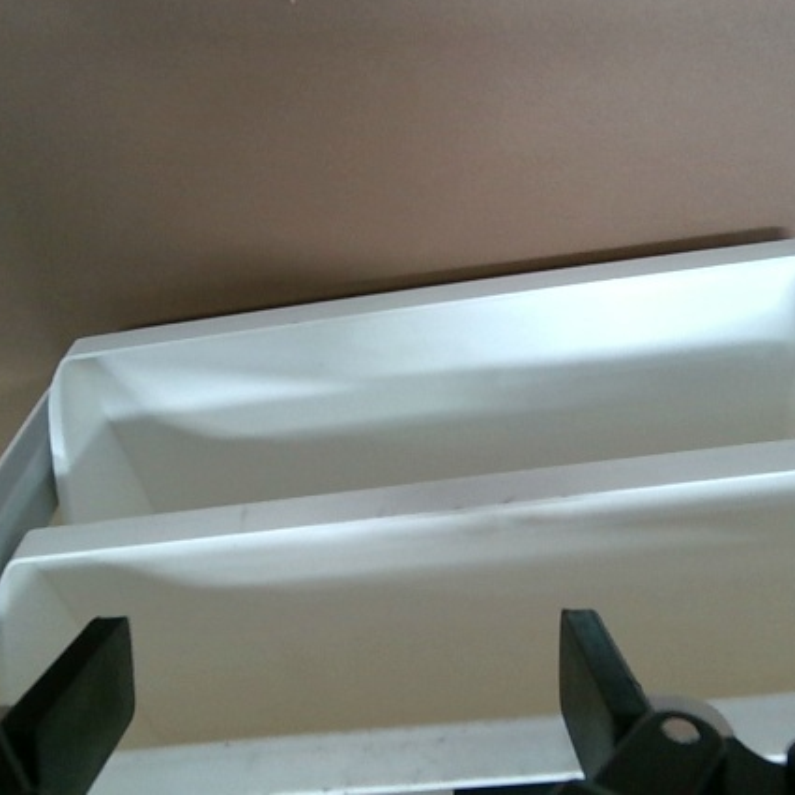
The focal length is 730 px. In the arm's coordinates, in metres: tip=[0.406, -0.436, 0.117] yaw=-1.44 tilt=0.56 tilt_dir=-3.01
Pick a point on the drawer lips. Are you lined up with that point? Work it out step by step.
Drawer lips: at (446, 513)
Where the gripper would land: (349, 628)
Gap right in the picture: about 0.023 m
Gap up in the picture: about 0.001 m
Picture right, in the arm's axes = (cos(yaw), sin(yaw)) = (cos(-1.44), sin(-1.44)) = (0.130, -0.991)
Picture up, in the arm's axes = (-sin(yaw), cos(yaw)) = (0.991, 0.130)
Move = gap right * picture right + gap up * picture up = 0.023 * (0.130, -0.991) + 0.001 * (0.991, 0.130) = (0.004, -0.023) m
Target = tip + move = (0.406, -0.436) + (0.004, -0.023) = (0.410, -0.459) m
Length of the move = sqrt(0.004^2 + (-0.023)^2) = 0.023 m
Lined up (within 0.02 m)? 0.023 >= 0.02, so no
